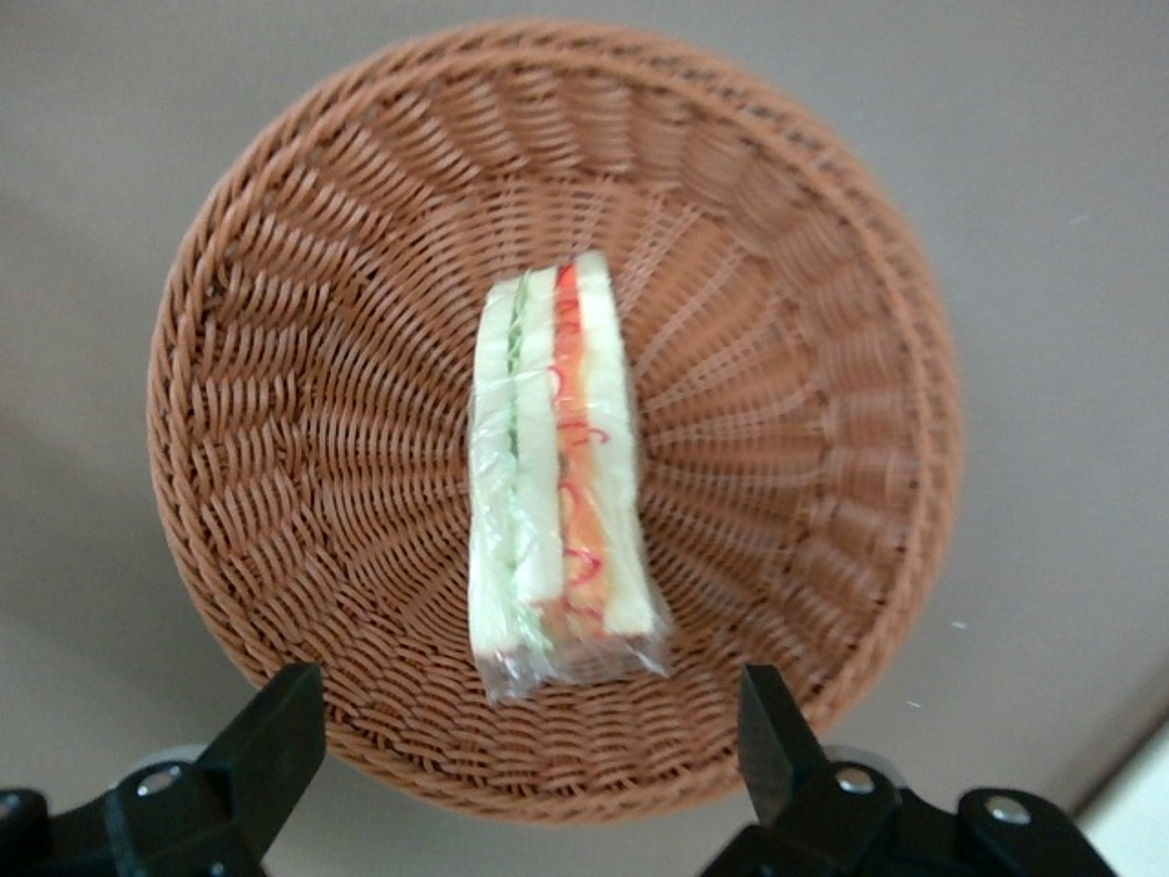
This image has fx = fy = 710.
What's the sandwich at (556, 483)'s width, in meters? 0.049 m
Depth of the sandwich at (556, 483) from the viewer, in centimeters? 20.2 cm
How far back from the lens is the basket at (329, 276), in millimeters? 282 mm
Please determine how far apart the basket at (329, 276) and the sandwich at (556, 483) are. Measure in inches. 5.8 in
